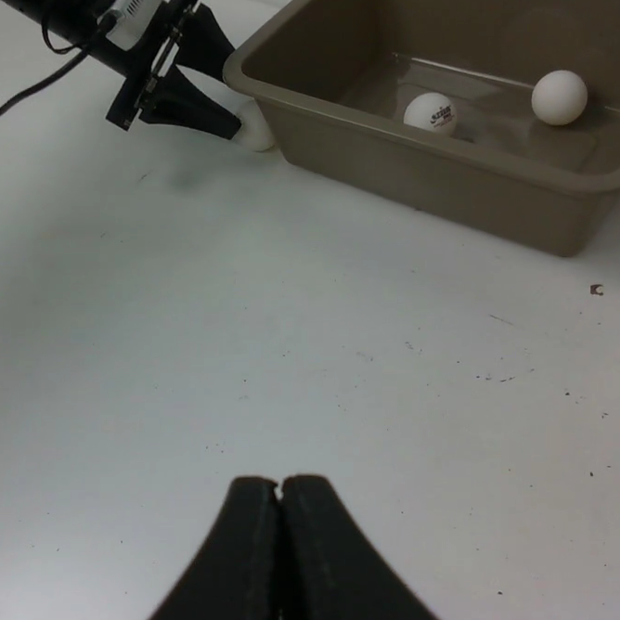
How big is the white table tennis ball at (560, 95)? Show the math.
True size ≈ 4.0 cm
Edges: (560, 71), (560, 124)
Apparent size = 124 - 71 = 53 px
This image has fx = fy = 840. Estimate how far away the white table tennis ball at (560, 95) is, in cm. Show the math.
Distance from the camera = focal length * true size / apparent size = 840 * 4.0 / 53 = 63.4 cm
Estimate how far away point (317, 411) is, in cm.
52.1
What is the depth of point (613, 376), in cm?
50.5
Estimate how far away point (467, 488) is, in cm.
47.2
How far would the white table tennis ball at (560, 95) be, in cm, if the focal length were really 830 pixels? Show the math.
Distance from the camera = focal length * true size / apparent size = 830 * 4.0 / 53 = 62.6 cm
